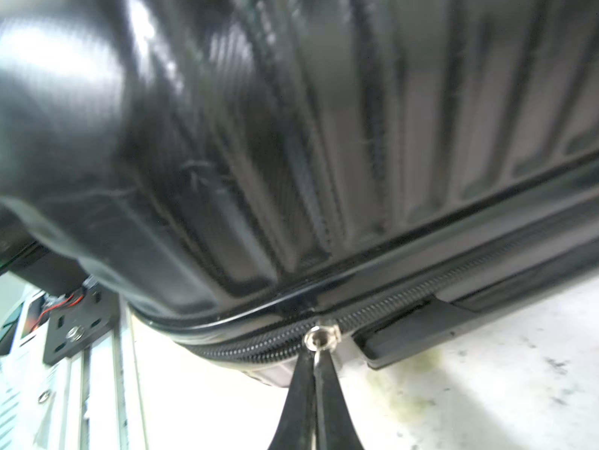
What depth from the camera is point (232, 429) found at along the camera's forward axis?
7.23 inches

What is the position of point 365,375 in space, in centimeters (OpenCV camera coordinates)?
(4.8, 10.0, 18.1)

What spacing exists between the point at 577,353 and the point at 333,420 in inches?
7.54

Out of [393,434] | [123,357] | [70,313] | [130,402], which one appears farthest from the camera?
[70,313]

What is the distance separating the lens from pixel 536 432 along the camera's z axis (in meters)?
0.138

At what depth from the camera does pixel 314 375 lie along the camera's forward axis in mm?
83

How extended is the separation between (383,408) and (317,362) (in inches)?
4.52

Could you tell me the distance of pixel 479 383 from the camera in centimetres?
15.9

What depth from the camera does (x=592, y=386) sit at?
0.143m

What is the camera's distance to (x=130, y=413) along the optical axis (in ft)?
0.698

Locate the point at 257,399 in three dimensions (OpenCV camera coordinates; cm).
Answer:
(-3.1, 12.1, 19.1)

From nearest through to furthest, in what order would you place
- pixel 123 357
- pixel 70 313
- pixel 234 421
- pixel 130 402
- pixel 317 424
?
pixel 317 424, pixel 234 421, pixel 130 402, pixel 123 357, pixel 70 313

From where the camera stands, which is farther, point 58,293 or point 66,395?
point 58,293

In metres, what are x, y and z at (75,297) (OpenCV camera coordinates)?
(-0.263, 0.079, 0.309)

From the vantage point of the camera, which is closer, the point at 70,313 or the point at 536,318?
the point at 536,318

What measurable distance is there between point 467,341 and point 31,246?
1.359 feet

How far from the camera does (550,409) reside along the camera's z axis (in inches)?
5.61

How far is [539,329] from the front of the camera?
0.167 meters

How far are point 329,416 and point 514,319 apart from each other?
0.182 m

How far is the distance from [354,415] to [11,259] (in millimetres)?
353

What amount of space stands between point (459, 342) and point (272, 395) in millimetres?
140

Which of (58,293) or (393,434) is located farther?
(58,293)

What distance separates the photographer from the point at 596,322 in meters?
0.161
